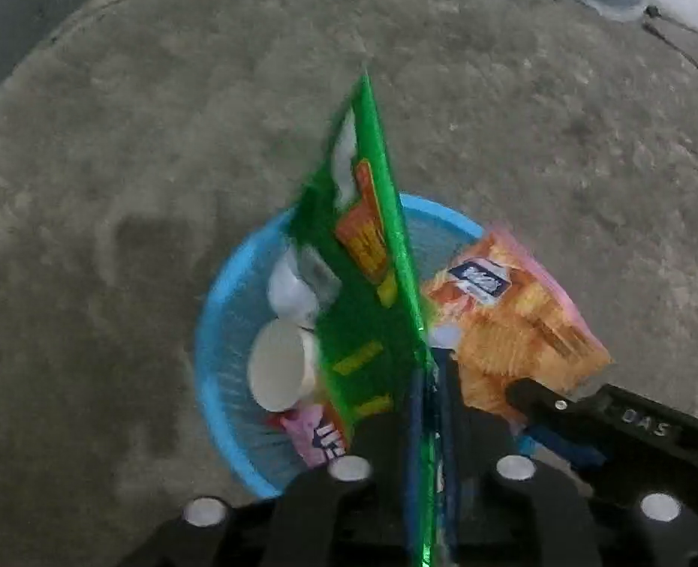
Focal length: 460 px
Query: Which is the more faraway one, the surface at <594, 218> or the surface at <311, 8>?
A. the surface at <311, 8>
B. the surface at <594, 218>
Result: A. the surface at <311, 8>
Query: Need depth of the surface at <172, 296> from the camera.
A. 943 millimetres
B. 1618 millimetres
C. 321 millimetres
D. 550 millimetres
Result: D. 550 millimetres
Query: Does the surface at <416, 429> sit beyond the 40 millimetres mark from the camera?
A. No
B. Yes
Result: B. Yes
